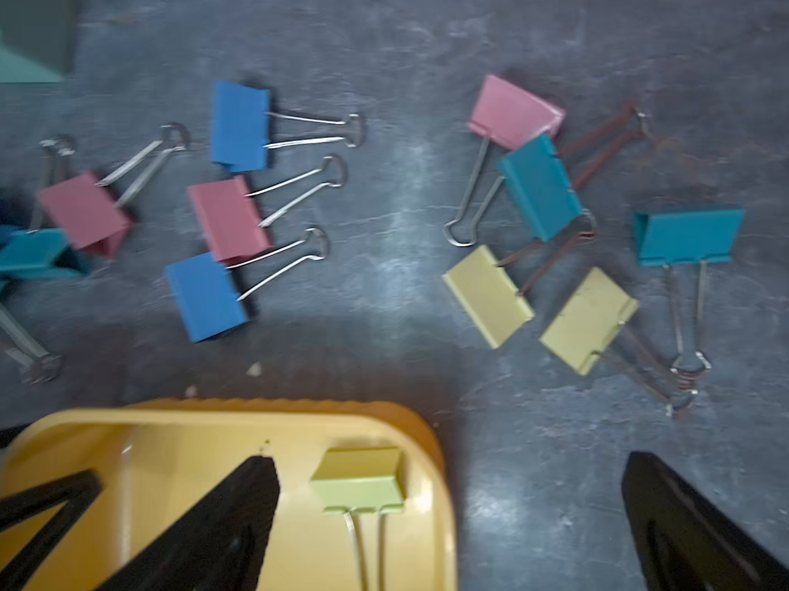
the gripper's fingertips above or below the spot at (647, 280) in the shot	Below.
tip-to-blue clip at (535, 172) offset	Right by 2 inches, up by 1 inch, forward by 6 inches.
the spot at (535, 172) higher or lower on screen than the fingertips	Higher.
